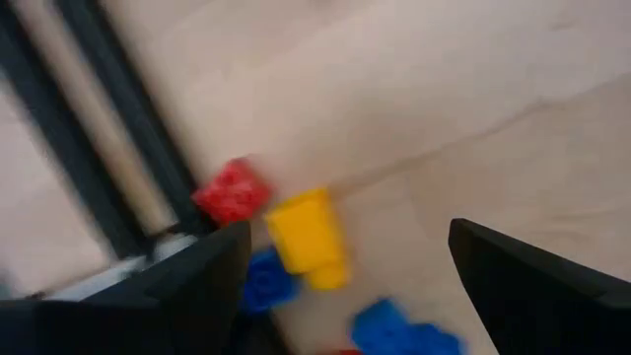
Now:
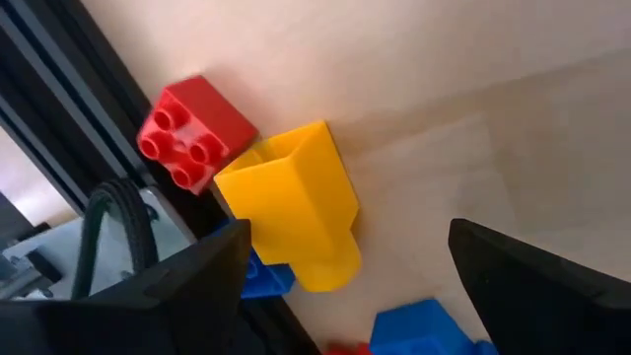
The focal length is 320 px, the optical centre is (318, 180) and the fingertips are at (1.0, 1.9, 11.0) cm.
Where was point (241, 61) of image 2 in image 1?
[270, 152]
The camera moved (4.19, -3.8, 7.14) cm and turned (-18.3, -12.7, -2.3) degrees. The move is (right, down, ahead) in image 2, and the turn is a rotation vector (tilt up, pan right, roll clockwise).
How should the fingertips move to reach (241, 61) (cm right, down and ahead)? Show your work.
Same point in image 1: (270, 152)
Lens distortion: small
With the camera's turn undone = (270, 152) rotated by (18.3, 12.7, 2.3) degrees = (344, 42)
Parallax in x = 344 - 241 = 103 px
Pixels from centre = 344 - 318 = 26 px
Depth = (focal length × move right - pixels from centre × move ahead) / parallax = (320 × 4.19 - 26 × 7.14) / 103 = (1340.8 - 185.64) / 103 = 1155.16 / 103 = 11.2 cm
Right of the camera = (x - centre x) × depth / focal length = (241 - 318) × 11.2 / 320 = -2.7 cm
Down from the camera = (y - centre y) × depth / focal length = (61 - 180) × 11.2 / 320 = -4.2 cm
From the fingertips = (right, down, depth) - fingertips = (-2.7, -4.2, 11.2) - (1.0, 1.9, 11.0) = (-3.7, -6.1, 0.2) cm
Between the fingers? no
